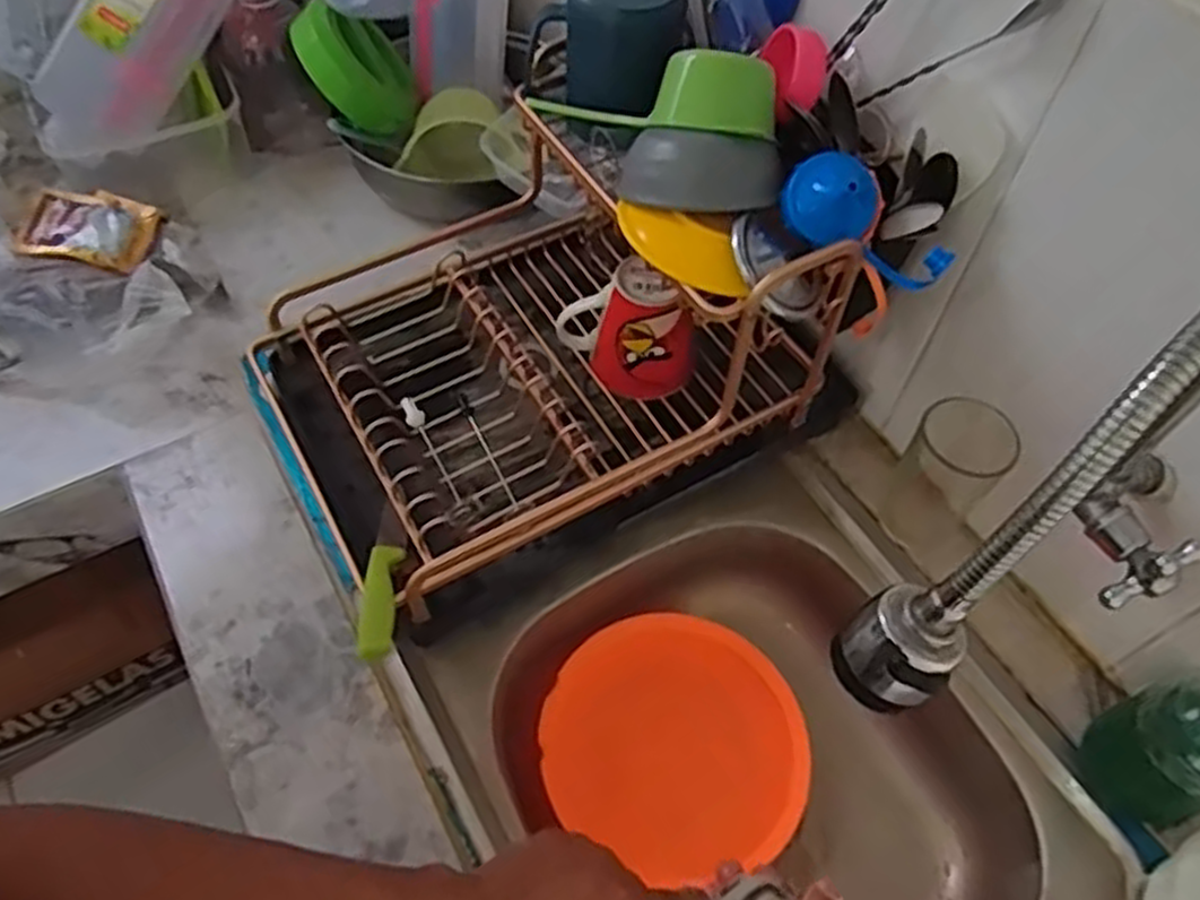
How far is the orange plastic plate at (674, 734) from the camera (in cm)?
68.7
